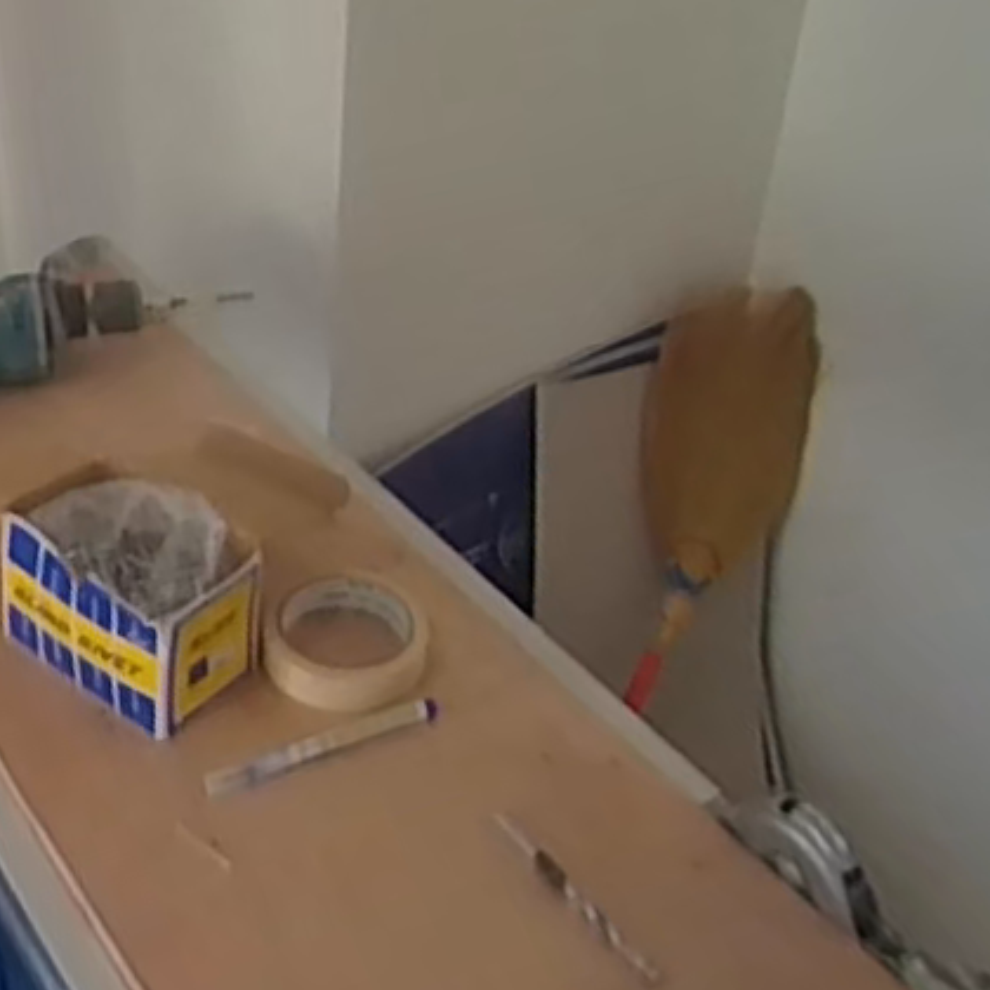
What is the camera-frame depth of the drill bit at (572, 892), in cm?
71.9
